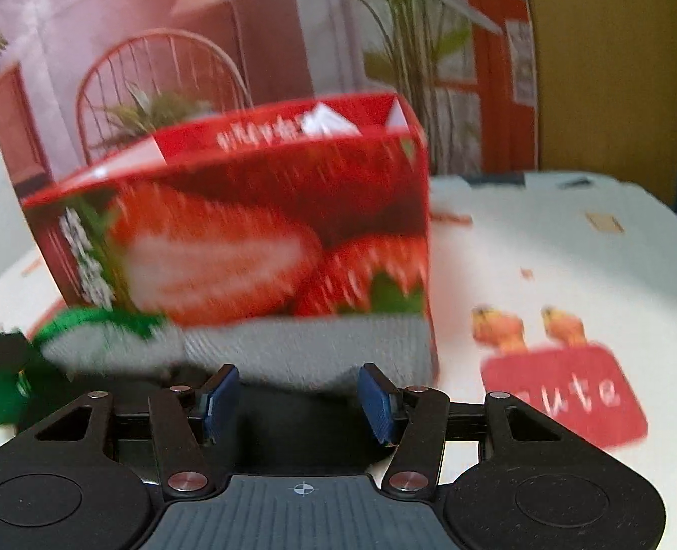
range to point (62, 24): 0.49 m.
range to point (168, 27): 0.51 m.
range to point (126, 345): 0.21 m.
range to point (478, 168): 0.61 m.
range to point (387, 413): 0.10 m.
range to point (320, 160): 0.18 m.
